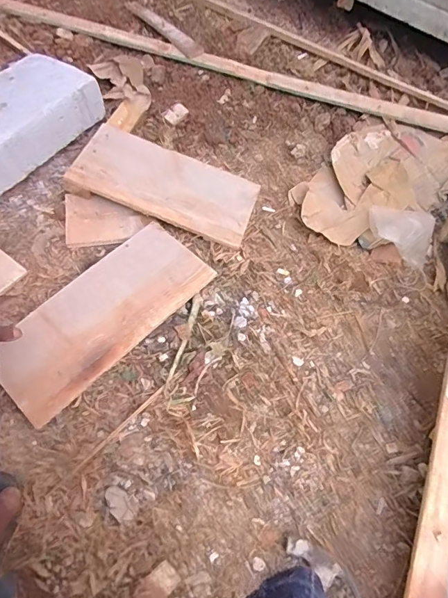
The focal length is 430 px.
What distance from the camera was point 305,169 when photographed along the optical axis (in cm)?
103.6

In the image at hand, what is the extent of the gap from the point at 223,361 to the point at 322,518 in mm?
283

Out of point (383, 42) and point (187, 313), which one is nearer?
point (187, 313)

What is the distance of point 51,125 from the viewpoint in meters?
0.924

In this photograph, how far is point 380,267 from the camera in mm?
880

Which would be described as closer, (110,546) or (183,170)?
(110,546)

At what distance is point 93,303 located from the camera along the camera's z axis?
76.8 centimetres

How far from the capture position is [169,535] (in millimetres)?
618

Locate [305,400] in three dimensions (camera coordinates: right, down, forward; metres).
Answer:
(0.136, 0.171, 0.727)

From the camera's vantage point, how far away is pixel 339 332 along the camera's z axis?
802mm

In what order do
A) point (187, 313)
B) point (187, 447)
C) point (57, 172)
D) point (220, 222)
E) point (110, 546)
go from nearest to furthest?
point (110, 546), point (187, 447), point (187, 313), point (220, 222), point (57, 172)

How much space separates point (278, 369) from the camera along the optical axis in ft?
2.461

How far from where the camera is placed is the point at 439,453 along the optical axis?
613 mm

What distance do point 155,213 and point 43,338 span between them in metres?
0.332

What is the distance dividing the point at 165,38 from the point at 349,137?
0.592m

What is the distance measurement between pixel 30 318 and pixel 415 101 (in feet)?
3.664

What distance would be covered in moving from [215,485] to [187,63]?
41.53 inches

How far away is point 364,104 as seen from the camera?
1125 mm

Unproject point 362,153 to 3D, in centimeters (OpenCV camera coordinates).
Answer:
(33.5, -35.3, 104.7)

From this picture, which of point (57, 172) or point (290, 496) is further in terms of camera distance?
point (57, 172)

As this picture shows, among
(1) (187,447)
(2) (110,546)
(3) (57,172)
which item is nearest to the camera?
(2) (110,546)

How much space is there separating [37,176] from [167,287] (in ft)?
1.472

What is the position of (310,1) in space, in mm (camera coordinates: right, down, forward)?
(256, -884, 1272)
